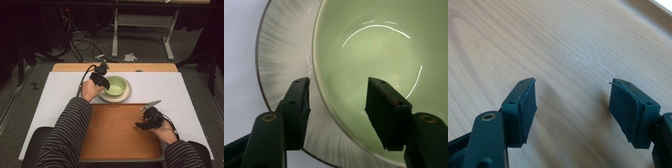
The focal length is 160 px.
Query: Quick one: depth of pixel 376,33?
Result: 18.0 cm
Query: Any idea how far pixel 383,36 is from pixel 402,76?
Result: 4.9 cm
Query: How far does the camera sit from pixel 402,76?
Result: 18.6 cm
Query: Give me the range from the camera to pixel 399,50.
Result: 18.5 cm
